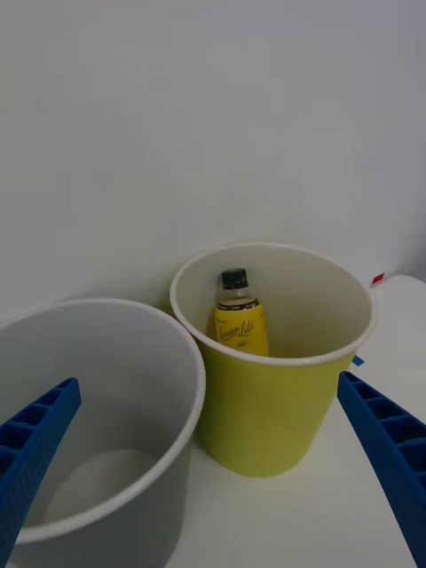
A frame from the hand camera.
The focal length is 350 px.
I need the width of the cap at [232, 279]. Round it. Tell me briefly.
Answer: Approximately 3 cm.
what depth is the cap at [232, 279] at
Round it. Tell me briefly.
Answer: About 43 cm from the camera.
